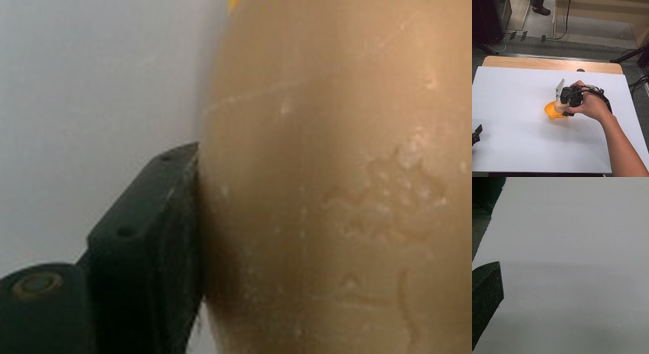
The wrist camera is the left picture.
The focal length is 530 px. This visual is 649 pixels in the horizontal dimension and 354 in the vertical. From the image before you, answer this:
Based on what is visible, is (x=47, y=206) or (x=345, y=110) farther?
(x=47, y=206)

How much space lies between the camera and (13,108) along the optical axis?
18.1 centimetres

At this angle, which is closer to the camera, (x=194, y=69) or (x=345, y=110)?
(x=345, y=110)

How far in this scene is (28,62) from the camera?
18.0cm

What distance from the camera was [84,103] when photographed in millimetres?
179

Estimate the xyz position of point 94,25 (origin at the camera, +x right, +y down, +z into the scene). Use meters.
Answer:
(-0.044, -0.048, 0.177)

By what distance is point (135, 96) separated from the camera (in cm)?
17.7

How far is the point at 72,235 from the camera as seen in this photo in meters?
0.183

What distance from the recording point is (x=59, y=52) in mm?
179

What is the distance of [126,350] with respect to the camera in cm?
7.5

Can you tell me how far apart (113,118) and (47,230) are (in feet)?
0.138

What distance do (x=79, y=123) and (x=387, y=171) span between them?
0.429ft

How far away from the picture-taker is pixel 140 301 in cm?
7.2

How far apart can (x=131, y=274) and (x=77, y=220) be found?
117 mm

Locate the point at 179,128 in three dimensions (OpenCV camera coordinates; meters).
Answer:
(-0.017, -0.016, 0.177)

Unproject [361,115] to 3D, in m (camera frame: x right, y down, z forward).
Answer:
(0.017, -0.008, 0.070)

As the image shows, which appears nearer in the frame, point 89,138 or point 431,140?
point 431,140

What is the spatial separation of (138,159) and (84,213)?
24 mm

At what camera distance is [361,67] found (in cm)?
7.0

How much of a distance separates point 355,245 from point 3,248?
0.145 meters

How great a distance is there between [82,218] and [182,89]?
0.053 metres
